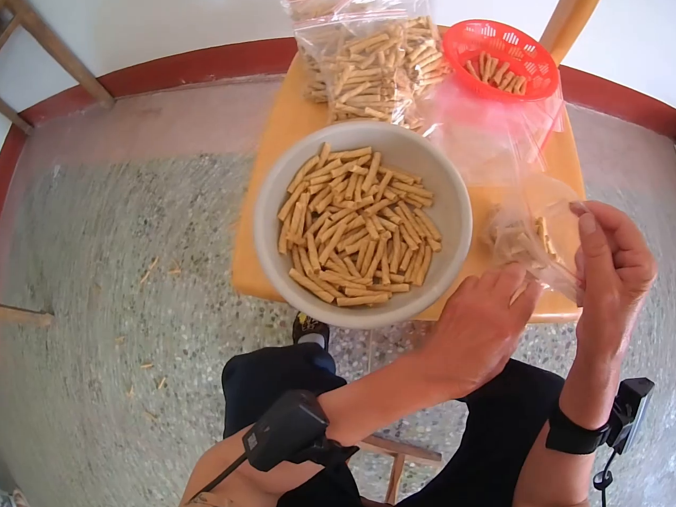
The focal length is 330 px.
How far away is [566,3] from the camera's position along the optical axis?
0.255 metres

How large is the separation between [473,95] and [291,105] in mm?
238

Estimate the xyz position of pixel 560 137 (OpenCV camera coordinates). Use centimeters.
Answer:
(28.5, -14.9, 33.3)

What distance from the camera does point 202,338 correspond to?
29.82 inches

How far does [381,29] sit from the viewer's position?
1.006 feet

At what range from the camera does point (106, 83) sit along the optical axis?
35.57 inches

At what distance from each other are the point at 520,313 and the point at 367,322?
0.404 ft

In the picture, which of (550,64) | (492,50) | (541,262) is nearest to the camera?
(541,262)

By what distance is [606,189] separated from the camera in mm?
708

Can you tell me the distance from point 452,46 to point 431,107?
0.315 ft

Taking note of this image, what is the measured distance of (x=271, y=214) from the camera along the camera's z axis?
30.6cm

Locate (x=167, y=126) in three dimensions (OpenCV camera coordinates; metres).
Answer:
(-0.561, -0.396, 0.896)

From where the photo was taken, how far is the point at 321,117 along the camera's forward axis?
38.5 centimetres

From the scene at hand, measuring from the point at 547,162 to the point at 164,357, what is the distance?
0.915m

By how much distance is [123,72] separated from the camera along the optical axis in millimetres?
877

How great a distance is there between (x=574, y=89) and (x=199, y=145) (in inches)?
47.59

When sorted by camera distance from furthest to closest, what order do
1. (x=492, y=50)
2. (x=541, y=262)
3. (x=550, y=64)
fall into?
(x=492, y=50), (x=550, y=64), (x=541, y=262)

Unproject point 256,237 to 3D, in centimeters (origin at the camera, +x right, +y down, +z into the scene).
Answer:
(-7.2, -1.4, 28.3)

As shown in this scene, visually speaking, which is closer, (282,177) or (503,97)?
(282,177)

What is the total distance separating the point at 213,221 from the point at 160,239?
17.8cm

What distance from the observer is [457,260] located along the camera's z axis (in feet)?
0.857

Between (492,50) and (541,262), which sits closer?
(541,262)
